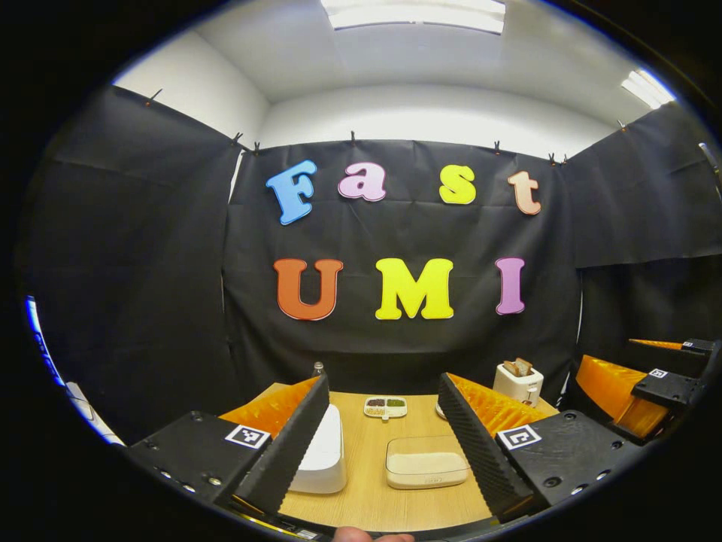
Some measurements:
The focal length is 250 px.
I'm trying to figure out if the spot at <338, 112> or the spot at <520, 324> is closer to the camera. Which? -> Between the spot at <338, 112> and the spot at <520, 324>, the one closer to the camera is the spot at <520, 324>.
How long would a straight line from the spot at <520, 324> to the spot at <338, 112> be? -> The distance of the spot at <520, 324> from the spot at <338, 112> is about 162.5 cm.
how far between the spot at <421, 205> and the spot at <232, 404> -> Measured point to point, the spot at <421, 205> and the spot at <232, 404> are 138.0 cm apart.
